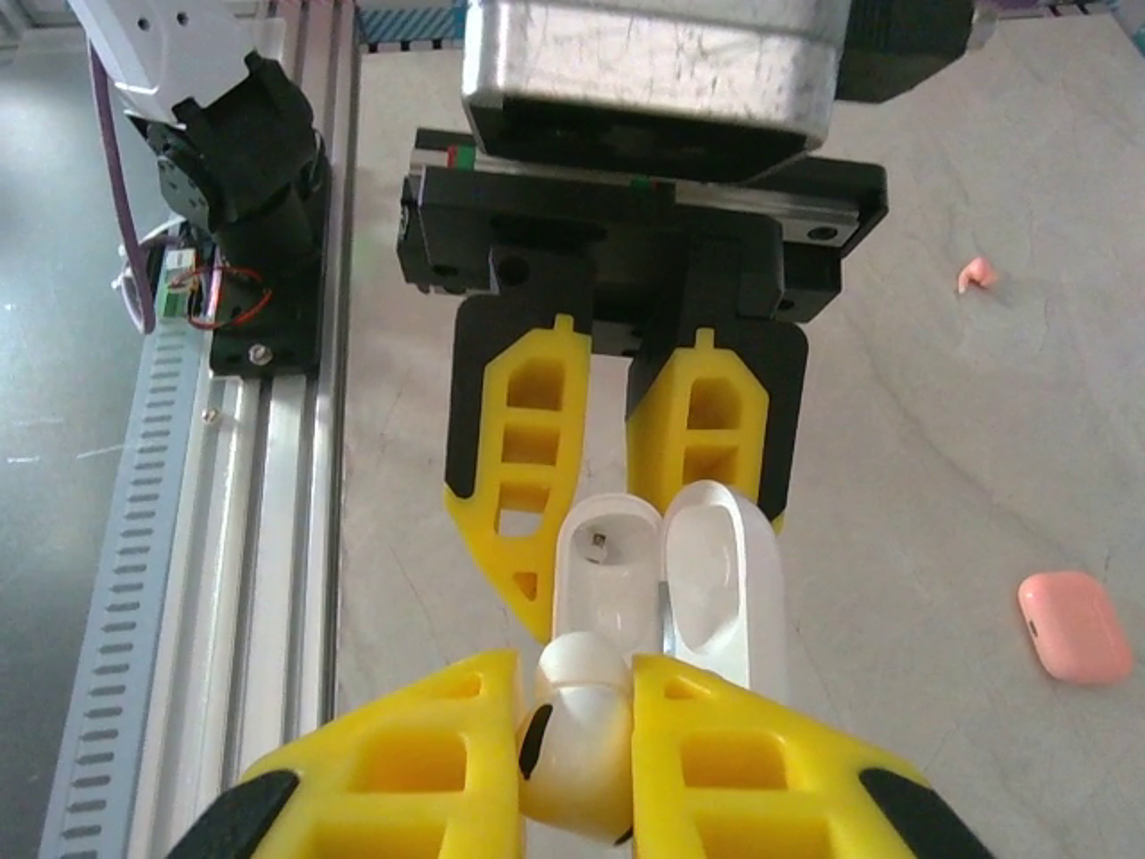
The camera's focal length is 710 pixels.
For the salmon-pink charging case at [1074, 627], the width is 5 cm.
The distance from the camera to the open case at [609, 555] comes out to 13 cm.
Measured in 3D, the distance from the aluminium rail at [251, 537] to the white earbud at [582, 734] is 39 cm.
